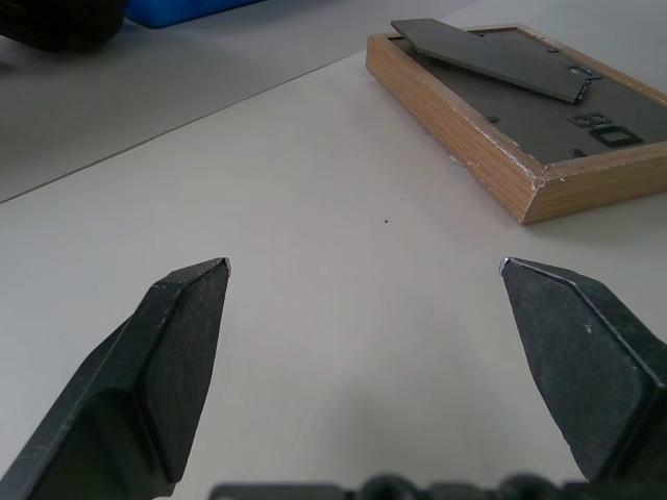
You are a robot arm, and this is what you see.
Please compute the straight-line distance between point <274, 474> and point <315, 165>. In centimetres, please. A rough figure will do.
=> ~13 cm
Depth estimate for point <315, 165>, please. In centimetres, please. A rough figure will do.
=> ~19 cm
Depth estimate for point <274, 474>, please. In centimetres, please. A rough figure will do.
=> ~10 cm
